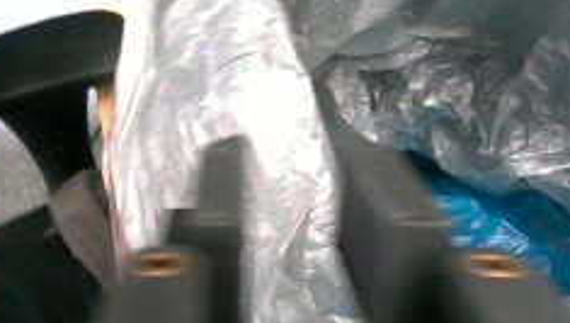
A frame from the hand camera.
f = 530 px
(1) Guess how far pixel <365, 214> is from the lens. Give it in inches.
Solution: 3
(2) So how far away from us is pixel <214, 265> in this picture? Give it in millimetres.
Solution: 79
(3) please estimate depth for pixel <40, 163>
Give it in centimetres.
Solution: 57
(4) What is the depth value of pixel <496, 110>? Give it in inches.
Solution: 12
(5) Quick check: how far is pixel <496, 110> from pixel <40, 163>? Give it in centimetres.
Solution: 48
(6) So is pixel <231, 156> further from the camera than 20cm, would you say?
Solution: No.
